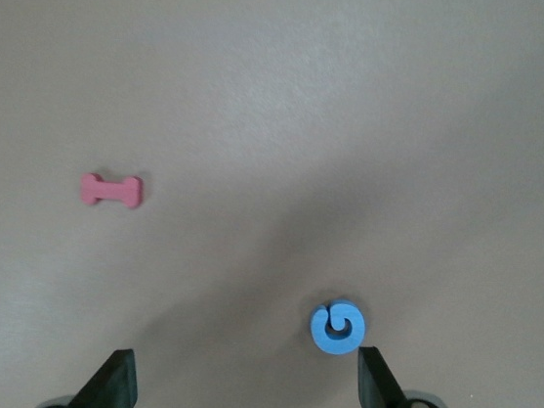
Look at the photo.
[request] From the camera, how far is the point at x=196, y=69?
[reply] 20.9 centimetres
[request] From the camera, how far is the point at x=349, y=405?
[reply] 23.0 centimetres
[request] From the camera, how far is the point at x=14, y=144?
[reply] 21.1 centimetres
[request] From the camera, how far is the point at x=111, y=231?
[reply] 21.7 centimetres
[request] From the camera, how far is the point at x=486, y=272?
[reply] 22.3 centimetres
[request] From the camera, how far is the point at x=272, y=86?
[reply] 21.0 centimetres
